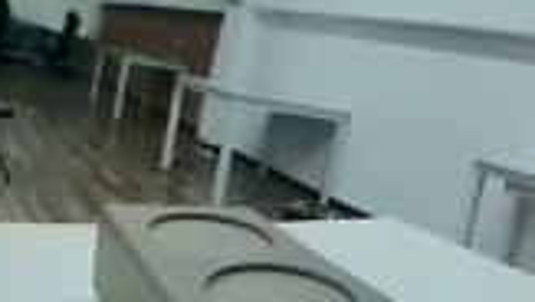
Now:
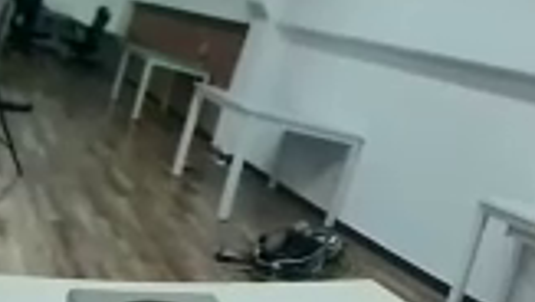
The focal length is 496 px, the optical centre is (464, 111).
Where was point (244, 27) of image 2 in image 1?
[218, 16]
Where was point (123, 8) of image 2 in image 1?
[92, 11]
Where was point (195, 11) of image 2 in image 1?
[166, 5]
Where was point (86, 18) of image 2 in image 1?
[57, 24]
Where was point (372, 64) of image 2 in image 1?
[353, 38]
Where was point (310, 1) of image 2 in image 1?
out of view
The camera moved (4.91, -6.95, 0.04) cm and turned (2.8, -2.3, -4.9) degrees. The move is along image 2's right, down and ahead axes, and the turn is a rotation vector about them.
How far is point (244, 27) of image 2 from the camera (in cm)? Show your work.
In image 1: (218, 16)
Lens distortion: too large to triangulate
Depth by eye ≈ 493.7 cm
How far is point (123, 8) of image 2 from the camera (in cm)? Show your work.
In image 1: (92, 11)
Lens distortion: too large to triangulate
Depth by eye ≈ 552.2 cm
